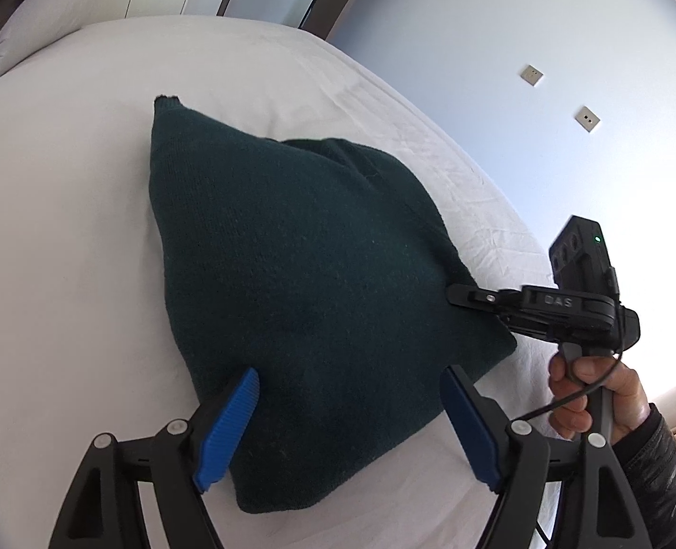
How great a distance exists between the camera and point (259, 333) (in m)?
0.136

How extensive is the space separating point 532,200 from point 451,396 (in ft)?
4.370

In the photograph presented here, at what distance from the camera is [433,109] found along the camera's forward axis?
1.318 meters

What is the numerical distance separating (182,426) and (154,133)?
0.206m

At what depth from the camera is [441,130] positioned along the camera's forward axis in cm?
55.8

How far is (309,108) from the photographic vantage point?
38.2 centimetres

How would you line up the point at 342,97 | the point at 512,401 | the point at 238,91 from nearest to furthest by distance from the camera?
the point at 512,401 → the point at 238,91 → the point at 342,97

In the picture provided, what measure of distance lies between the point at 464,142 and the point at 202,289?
1470mm

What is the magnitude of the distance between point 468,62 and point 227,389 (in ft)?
5.412

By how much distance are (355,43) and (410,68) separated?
54.5 centimetres

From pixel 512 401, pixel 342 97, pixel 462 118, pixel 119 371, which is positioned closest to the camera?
pixel 119 371

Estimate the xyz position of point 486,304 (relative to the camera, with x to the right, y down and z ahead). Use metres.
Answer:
(0.119, 0.023, 0.211)

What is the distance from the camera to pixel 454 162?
1.541 ft

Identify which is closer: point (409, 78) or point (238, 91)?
point (238, 91)

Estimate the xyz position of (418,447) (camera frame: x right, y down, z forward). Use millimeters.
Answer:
(53, 114, 164)

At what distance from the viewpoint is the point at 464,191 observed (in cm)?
41.0

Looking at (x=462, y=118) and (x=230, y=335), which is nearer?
(x=230, y=335)

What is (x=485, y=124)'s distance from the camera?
1.135 m

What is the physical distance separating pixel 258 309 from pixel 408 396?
102 millimetres

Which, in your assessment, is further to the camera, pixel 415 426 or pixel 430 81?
pixel 430 81

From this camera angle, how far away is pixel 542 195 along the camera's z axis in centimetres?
102.5

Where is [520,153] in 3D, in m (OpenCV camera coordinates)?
(0.815, -0.565, 1.049)

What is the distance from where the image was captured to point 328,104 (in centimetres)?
42.0
